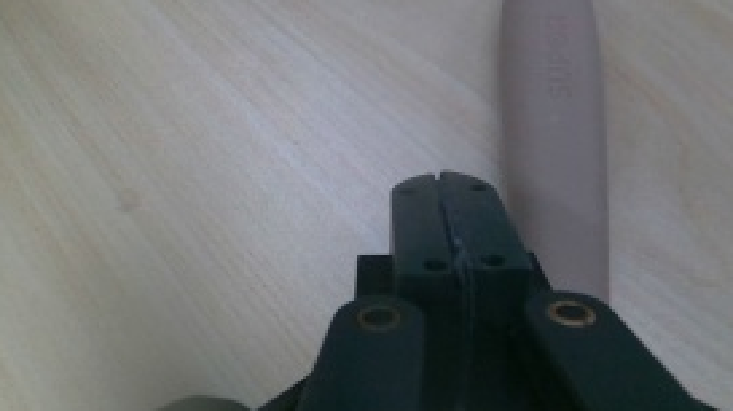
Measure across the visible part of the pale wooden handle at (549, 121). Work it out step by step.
Physical span ≈ 2.3 cm
Opposite edges: (504, 123), (606, 119)
Span in pixels = √((606 - 504)² + (123 - 119)²) = 102 px
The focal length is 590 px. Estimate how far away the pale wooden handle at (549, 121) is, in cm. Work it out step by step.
Distance from the camera = focal length × physical span / span in pixels = 590 × 2.3 / 102 = 13.3 cm
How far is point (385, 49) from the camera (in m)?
0.15
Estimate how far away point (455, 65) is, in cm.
15.0
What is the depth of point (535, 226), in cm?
10.5
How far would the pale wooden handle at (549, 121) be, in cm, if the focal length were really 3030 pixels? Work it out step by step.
Distance from the camera = focal length × physical span / span in pixels = 3030 × 2.3 / 102 = 68.3 cm
